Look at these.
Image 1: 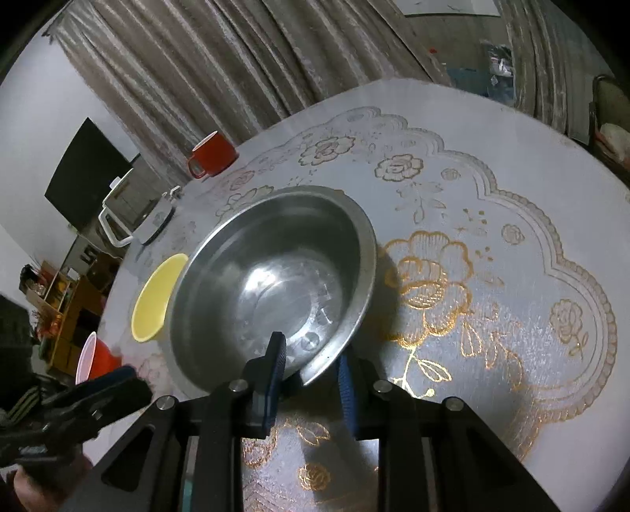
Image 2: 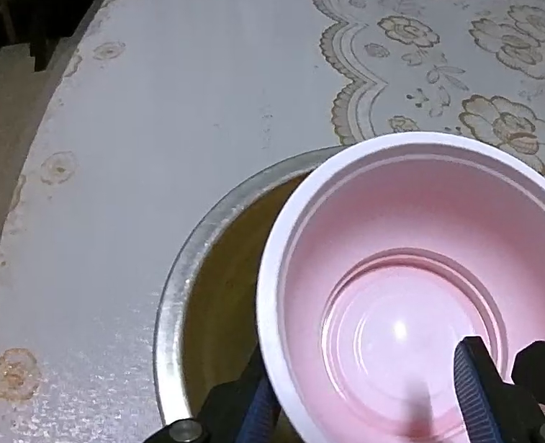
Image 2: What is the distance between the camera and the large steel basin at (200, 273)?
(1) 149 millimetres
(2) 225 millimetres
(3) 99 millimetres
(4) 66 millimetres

1

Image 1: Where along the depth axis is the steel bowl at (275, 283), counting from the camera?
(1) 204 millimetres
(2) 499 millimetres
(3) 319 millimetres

1

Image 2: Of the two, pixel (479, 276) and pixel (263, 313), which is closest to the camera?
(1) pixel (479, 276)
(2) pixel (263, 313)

2

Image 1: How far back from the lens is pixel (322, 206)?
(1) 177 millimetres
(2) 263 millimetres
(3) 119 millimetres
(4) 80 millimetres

1

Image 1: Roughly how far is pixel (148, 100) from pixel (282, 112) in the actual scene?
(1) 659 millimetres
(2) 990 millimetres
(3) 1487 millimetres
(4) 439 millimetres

2

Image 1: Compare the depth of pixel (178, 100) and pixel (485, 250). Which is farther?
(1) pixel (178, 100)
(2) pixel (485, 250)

1

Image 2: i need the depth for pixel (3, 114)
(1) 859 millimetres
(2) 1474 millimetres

2

